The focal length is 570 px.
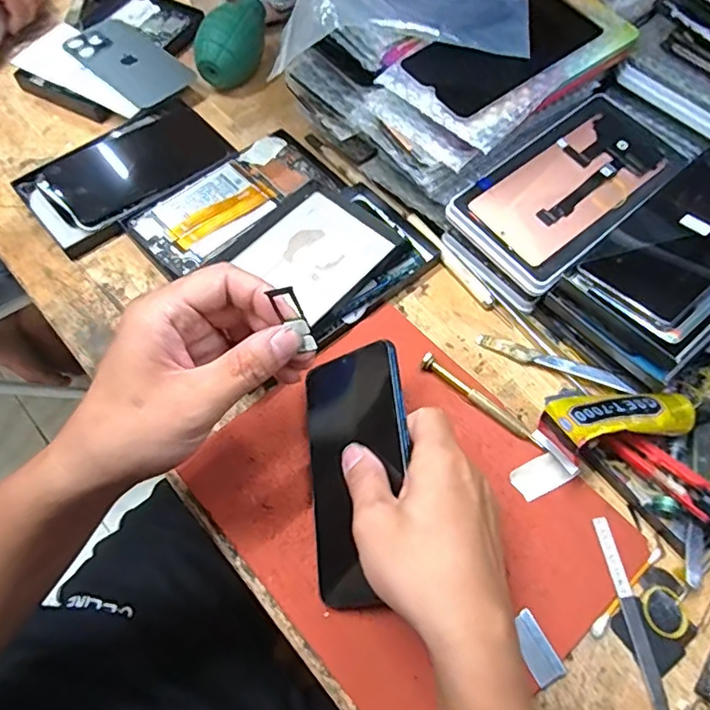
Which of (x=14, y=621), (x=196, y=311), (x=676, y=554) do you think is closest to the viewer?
(x=196, y=311)

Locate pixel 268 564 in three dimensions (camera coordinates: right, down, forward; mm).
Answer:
(-54, 132, 358)

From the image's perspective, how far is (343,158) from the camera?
51.3cm

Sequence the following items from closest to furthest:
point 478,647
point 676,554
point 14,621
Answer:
1. point 478,647
2. point 14,621
3. point 676,554

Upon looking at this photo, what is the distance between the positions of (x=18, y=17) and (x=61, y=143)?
165 mm

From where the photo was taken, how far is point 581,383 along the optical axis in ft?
1.379

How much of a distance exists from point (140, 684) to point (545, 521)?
1.120 ft

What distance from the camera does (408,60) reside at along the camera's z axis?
41.0cm

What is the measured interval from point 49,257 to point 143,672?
34.6 cm

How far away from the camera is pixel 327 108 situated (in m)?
0.479

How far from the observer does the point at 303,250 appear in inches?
18.02

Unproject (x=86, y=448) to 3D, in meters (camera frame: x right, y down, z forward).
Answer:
(-0.128, 0.045, 0.273)

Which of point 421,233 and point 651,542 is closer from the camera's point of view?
point 651,542

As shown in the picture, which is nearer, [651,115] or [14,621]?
[14,621]

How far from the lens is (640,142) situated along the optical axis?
1.485ft

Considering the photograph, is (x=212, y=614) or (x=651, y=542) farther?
(x=212, y=614)

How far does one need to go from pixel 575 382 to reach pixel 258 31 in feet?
1.430

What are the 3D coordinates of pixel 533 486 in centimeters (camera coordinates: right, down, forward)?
(12.0, 8.8, 38.0)

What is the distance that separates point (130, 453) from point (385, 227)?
11.17 inches

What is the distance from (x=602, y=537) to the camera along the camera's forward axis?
36.3 centimetres

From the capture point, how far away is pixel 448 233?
0.477 metres

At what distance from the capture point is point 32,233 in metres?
0.487

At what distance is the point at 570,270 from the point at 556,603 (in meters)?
0.224
